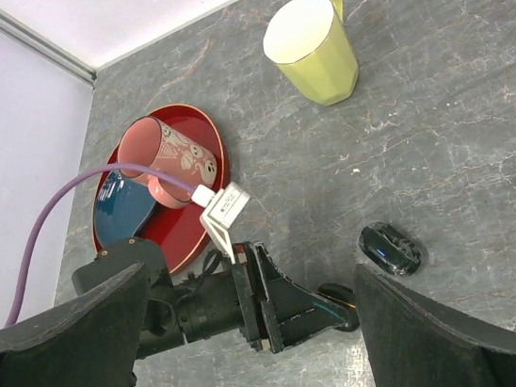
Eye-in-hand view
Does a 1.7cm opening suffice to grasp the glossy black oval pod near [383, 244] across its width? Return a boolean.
False
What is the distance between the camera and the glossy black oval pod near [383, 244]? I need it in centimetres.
Estimated at 36.9cm.
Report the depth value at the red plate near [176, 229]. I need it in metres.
Somewhere near 0.568m.
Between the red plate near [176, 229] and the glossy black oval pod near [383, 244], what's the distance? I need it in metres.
~0.320m
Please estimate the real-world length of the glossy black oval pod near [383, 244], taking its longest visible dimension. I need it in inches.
close to 2.5in
